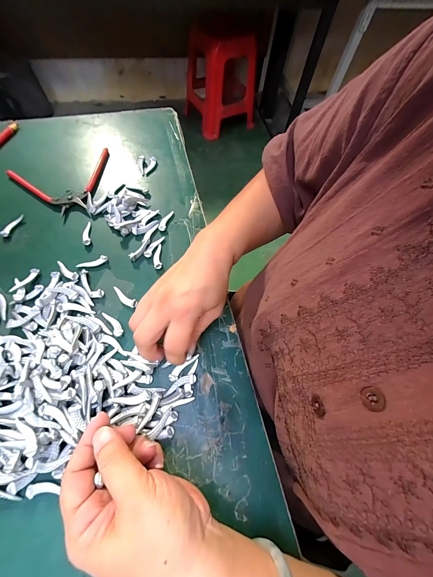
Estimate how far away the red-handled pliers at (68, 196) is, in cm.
37.4
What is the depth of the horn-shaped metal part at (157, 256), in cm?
31.9
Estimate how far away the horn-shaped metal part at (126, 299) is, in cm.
29.2
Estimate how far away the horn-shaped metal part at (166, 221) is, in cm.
34.7
